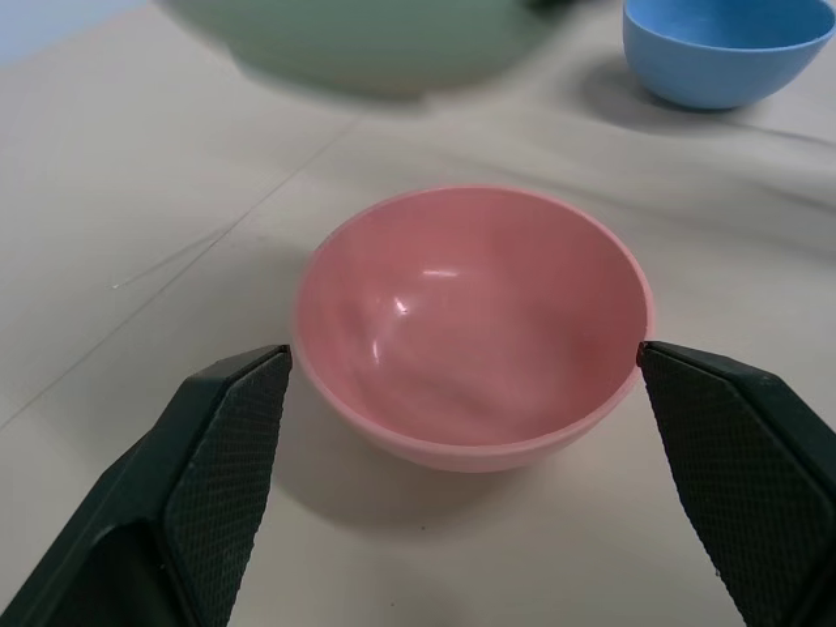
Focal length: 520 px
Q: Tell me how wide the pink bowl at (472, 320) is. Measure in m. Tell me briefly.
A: The width across the pink bowl at (472, 320) works out to 0.123 m.
